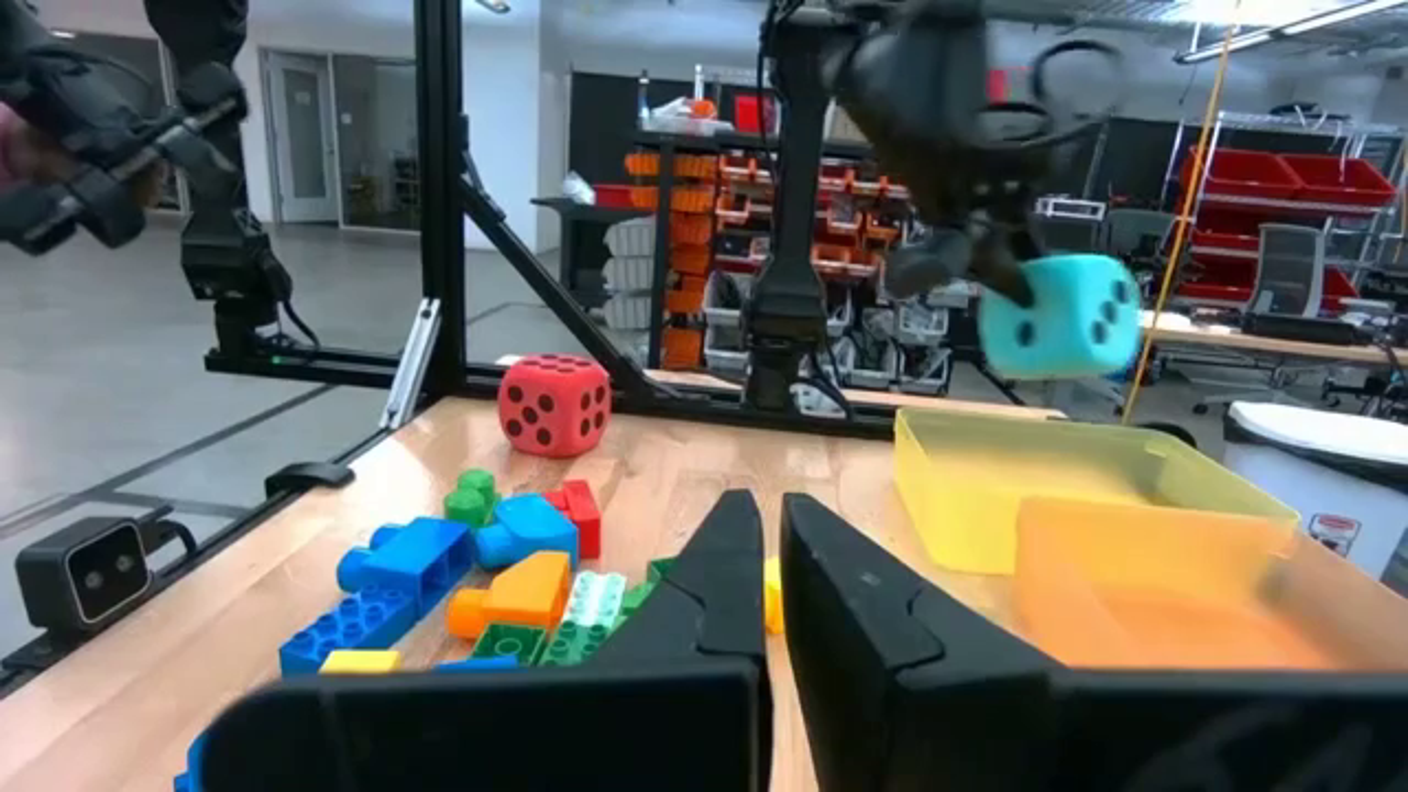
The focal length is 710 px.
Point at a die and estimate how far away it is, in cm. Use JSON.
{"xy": [555, 388], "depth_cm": 62.8}
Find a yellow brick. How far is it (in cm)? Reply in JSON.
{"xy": [771, 564], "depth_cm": 8.0}
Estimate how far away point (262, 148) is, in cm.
479.0
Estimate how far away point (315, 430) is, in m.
2.81
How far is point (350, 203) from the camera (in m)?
4.98
